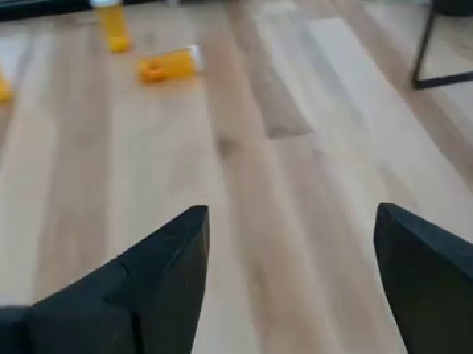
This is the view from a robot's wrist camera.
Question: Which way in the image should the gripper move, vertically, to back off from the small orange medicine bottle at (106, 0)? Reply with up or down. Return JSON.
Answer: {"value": "down"}

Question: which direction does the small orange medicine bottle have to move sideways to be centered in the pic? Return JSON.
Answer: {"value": "right"}

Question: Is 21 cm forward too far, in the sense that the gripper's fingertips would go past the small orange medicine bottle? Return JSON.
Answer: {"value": false}

